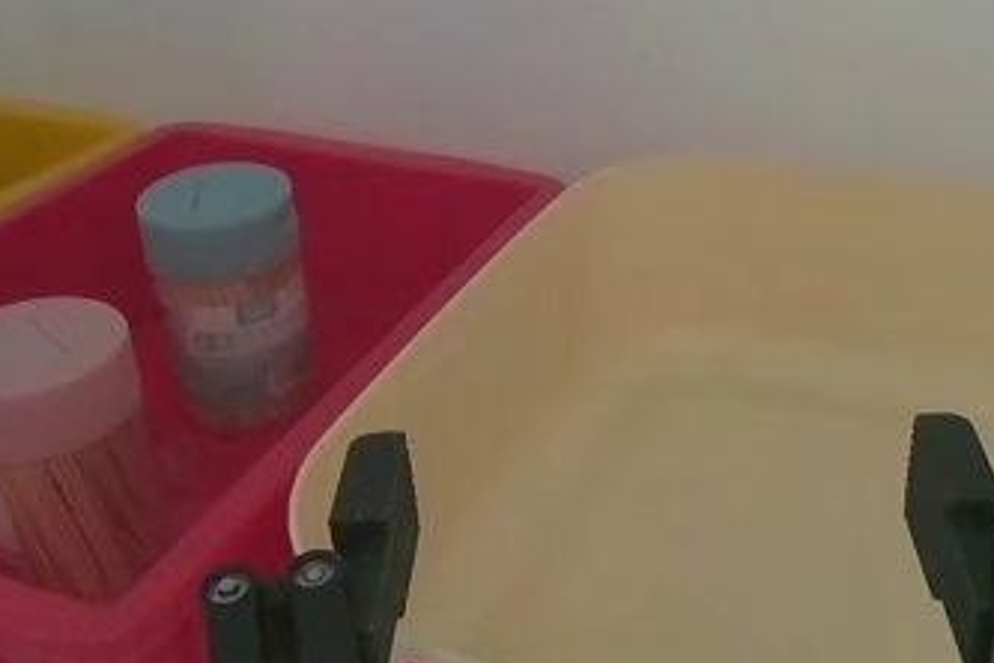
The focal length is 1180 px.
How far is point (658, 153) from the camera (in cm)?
45.4
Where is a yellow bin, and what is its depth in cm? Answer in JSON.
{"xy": [1, 147], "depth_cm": 48.8}
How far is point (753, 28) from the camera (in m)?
0.419
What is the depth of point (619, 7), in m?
0.434
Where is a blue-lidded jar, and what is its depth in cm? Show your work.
Pixel: (213, 222)
Edge pixels: (207, 164), (255, 426)
Size in the image = sqrt((255 - 207)^2 + (426 - 164)^2) = 266 px
Physical size ≈ 8.9 cm
Distance from the camera = focal length * physical size / size in the image = 1180 * 8.9 / 266 = 39.5 cm
